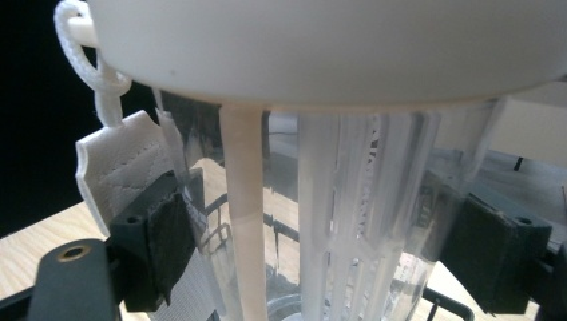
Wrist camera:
Let me know how far beyond the surface at [66, 277] the surface at [482, 173] sits along the viewing direction.
(A) 1687 millimeters
(B) 8867 millimeters
(C) 2933 millimeters
(D) 5100 millimeters
A
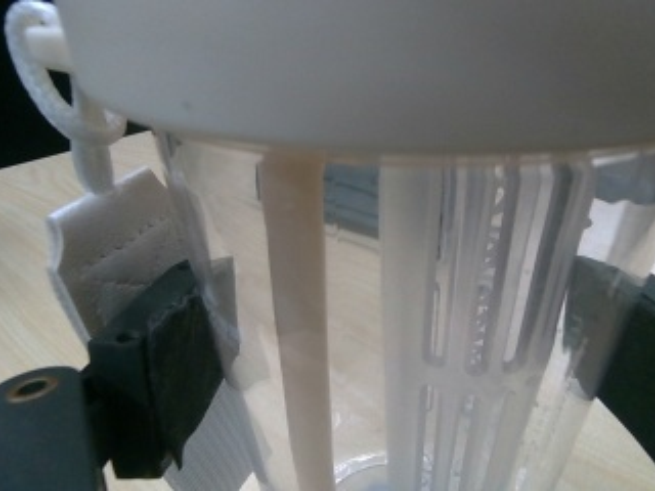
Let me know how far beyond the surface at [109, 387] the surface at [13, 356] sits along the viewing direction.
(A) 199 millimeters
(B) 1412 millimeters
(C) 382 millimeters
(D) 734 millimeters
A
